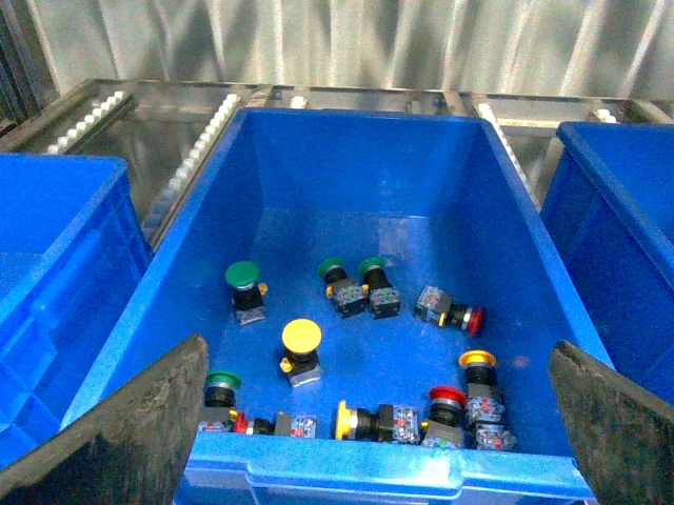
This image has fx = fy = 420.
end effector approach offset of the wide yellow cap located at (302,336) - 0.255 metres
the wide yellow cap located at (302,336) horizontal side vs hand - left
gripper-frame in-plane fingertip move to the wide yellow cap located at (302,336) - 0.043 metres to the left, 0.215 metres down
